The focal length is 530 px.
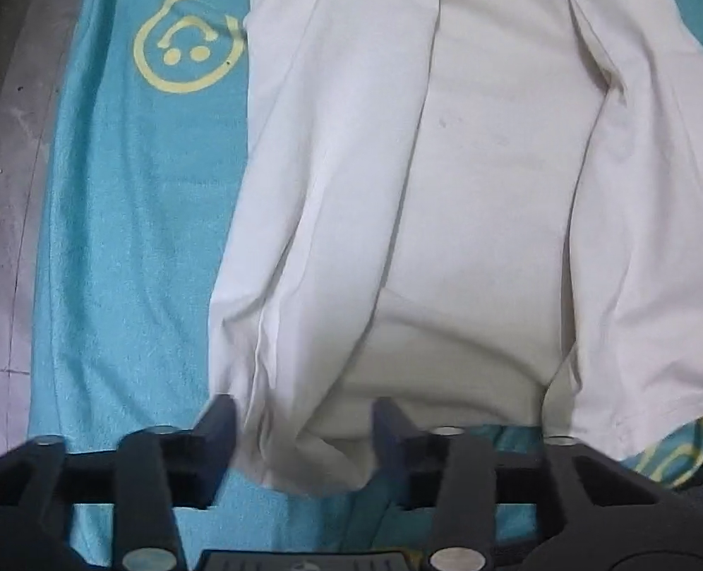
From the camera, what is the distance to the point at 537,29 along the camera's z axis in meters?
0.270

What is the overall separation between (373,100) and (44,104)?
0.762 metres

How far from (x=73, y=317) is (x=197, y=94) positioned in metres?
0.148

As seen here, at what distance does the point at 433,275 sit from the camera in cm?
24.5

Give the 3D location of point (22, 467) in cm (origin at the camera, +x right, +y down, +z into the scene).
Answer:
(-6.0, 3.5, 7.9)

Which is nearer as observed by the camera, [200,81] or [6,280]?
[200,81]

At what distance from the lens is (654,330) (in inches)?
9.06

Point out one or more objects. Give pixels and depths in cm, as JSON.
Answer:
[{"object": "white shirt", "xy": [478, 129], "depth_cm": 26.1}, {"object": "turquoise bed sheet", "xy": [132, 213], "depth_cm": 27.4}]

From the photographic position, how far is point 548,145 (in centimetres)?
25.8

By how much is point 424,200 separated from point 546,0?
0.157m

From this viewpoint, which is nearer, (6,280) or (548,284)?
(548,284)

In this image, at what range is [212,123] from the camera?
0.280m

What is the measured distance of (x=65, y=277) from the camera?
10.49 inches

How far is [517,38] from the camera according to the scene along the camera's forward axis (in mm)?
271

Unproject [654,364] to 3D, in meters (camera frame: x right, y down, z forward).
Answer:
(0.152, 0.040, 0.228)

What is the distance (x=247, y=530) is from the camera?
0.804 ft

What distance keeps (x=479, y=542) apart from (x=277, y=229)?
19.3 centimetres

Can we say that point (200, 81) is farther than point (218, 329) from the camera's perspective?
Yes
